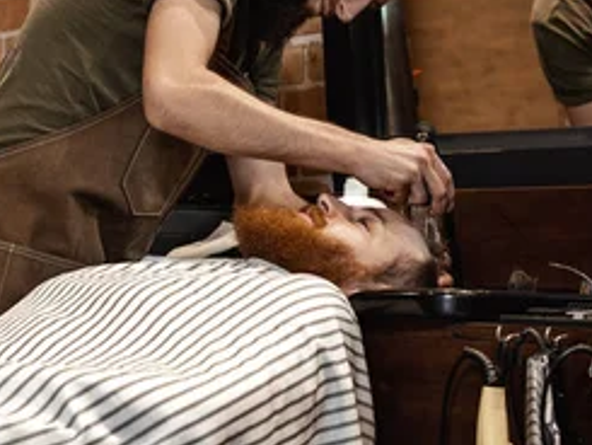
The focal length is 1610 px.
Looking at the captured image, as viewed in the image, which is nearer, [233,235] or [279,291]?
[279,291]

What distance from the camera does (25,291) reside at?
250 cm

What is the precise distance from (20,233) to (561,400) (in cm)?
101

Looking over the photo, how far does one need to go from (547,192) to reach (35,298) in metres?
0.83

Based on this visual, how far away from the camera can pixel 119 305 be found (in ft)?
6.33

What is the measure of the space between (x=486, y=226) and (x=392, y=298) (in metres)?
0.50

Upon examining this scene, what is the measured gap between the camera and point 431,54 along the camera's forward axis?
2.69 metres

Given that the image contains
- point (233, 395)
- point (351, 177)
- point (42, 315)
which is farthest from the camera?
point (351, 177)

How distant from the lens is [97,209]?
8.31ft

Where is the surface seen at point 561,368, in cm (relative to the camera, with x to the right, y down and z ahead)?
(29, 16, 183)

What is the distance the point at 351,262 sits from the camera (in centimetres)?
223

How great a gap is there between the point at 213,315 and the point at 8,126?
85cm

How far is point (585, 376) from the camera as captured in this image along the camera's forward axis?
1.83m

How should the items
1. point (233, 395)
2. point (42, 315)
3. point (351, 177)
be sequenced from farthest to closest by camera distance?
1. point (351, 177)
2. point (42, 315)
3. point (233, 395)

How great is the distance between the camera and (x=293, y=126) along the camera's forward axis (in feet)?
7.40

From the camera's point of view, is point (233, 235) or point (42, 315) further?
point (233, 235)

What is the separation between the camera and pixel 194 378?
165 centimetres

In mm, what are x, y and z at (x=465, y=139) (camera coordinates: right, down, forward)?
(266, -132, 2598)

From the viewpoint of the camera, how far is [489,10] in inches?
102

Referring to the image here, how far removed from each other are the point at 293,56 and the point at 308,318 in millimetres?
1254

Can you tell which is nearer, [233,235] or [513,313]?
[513,313]

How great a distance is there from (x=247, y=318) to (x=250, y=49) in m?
0.92

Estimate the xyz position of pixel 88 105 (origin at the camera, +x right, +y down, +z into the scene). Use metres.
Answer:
(-0.32, -0.18, 2.51)
